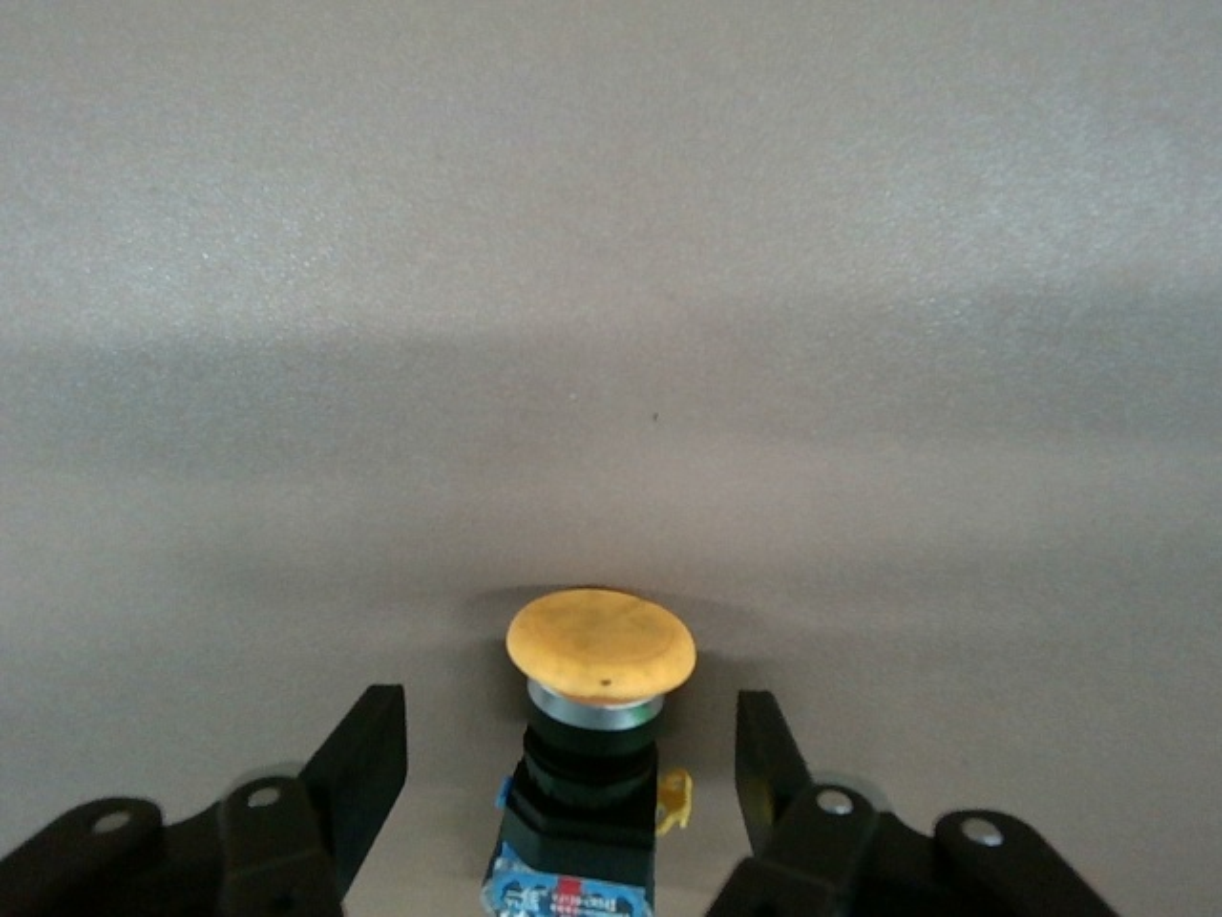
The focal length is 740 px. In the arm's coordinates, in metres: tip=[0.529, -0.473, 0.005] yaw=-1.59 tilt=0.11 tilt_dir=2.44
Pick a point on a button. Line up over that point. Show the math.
Button: at (596, 767)
Going straight down, the gripper lands at: (570, 746)
Gap right in the image ≈ 0.007 m
Gap up in the image ≈ 0.004 m
Image right, in the arm's axes = (cos(yaw), sin(yaw)) = (cos(-1.59), sin(-1.59)) = (-0.019, -1.000)
Image up, in the arm's axes = (-sin(yaw), cos(yaw)) = (1.000, -0.019)
Move = gap right × image right + gap up × image up = 0.007 × (-0.019, -1.000) + 0.004 × (1.000, -0.019) = (0.004, -0.007) m
New position = tip + move = (0.529, -0.473) + (0.004, -0.007) = (0.533, -0.480) m
Length of the move = √(0.004² + (-0.007)²) = 0.008 m
Lined up already (within 0.02 m)? 0.008 < 0.02, so yes
